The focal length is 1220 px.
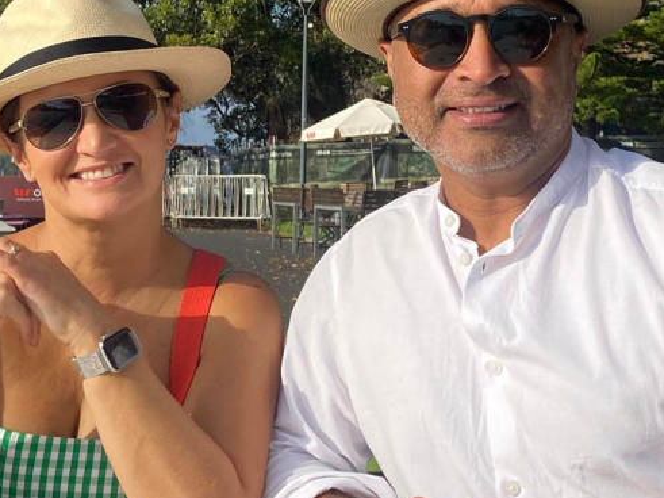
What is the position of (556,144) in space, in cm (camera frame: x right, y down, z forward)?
(43, -20, 236)

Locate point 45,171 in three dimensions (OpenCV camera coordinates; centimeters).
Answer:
(-60, -16, 255)

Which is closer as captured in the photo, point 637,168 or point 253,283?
point 637,168

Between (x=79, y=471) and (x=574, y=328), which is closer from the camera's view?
(x=574, y=328)

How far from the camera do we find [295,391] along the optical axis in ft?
8.05

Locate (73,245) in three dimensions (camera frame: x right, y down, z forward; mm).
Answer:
(-557, -7, 2622)

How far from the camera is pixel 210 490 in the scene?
2.26 m

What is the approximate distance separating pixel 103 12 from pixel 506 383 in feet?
3.93

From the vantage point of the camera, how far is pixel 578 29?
8.42ft

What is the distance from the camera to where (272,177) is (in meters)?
30.9

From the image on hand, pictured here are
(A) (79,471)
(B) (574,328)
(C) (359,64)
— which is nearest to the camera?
(B) (574,328)

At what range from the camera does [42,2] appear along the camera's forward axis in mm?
2678

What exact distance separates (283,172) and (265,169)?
44.2 inches

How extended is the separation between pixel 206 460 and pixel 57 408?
44 cm

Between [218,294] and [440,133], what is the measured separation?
60 cm

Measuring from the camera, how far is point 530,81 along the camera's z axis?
7.88 feet

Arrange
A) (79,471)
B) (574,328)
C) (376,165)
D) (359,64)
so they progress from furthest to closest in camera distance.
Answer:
(359,64)
(376,165)
(79,471)
(574,328)

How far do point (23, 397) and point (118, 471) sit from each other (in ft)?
1.25

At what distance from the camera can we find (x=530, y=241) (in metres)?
2.24

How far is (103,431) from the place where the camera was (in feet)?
7.37

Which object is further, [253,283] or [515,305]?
[253,283]

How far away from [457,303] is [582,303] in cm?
25

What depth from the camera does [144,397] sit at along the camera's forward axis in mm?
2230
